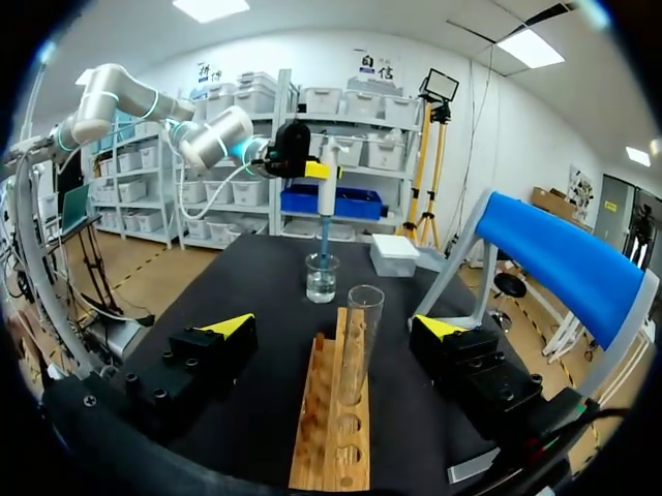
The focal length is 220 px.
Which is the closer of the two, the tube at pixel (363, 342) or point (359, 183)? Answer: The tube at pixel (363, 342) is closer.
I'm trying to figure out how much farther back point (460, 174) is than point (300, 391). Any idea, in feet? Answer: Just about 6 feet.
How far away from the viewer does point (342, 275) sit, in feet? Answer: It's about 2 feet away.
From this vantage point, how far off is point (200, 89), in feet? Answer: It's about 6 feet away.
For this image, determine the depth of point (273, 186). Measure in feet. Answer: Maybe 6 feet.
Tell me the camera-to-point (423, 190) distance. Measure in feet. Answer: Point (423, 190) sits about 7 feet away.
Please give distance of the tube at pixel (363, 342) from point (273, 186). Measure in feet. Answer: Looks like 6 feet.
